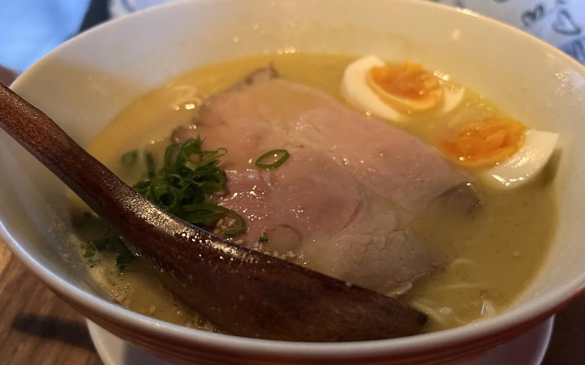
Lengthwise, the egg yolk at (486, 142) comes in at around 31 mm.
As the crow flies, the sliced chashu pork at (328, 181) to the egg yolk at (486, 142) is 64 mm.
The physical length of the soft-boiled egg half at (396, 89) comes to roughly 50 mm.
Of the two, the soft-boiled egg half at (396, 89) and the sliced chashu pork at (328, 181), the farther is the soft-boiled egg half.
